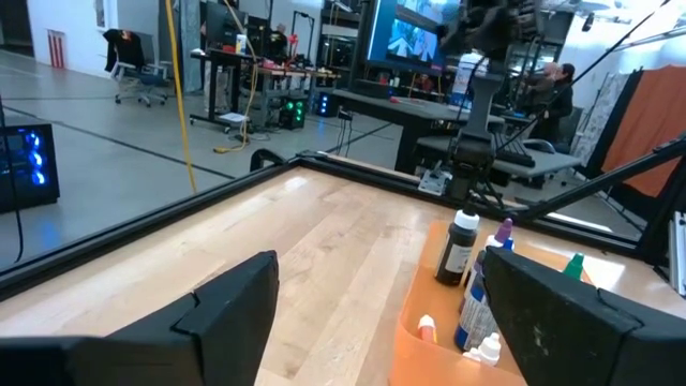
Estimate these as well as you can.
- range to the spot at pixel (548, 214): 74.2 centimeters.
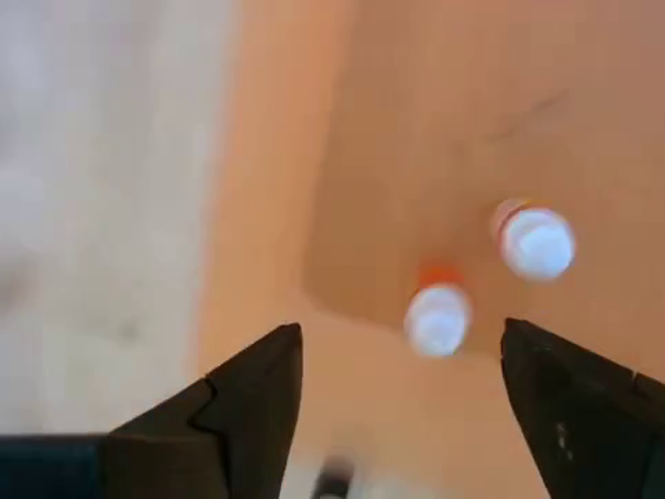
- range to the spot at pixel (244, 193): 16.8 centimeters.
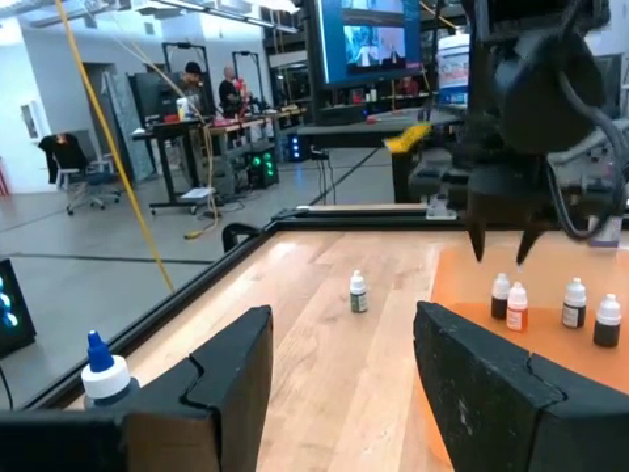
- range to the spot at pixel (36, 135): 506.4 centimeters.
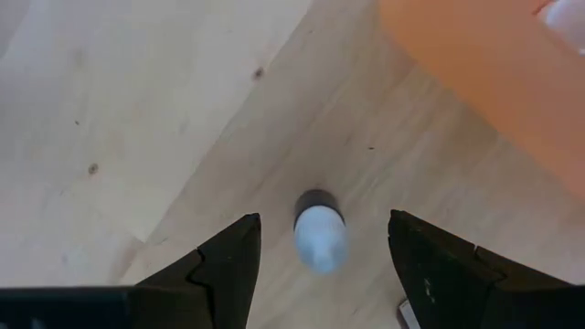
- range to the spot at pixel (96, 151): 12.8 centimeters.
